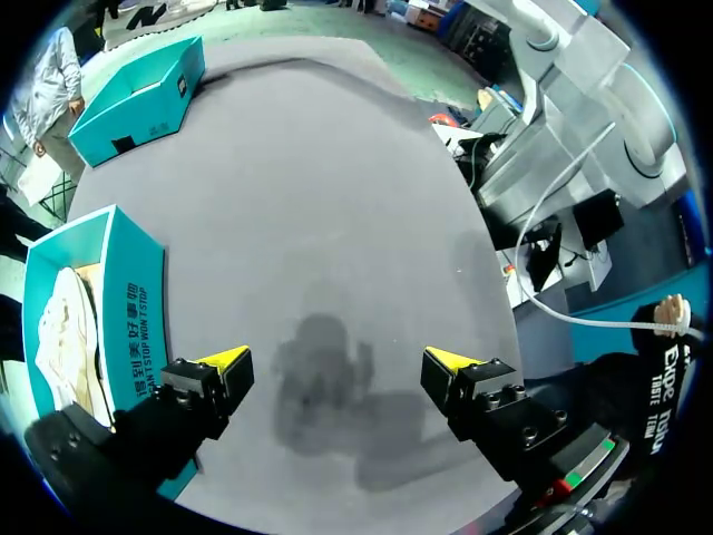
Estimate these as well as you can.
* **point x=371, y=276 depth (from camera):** 0.356m.
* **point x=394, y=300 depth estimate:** 0.353m.
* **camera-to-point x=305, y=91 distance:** 0.467m.
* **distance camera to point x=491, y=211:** 0.746m.
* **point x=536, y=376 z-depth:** 1.219m.
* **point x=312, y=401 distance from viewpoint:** 0.284m.
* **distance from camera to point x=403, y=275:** 0.368m.
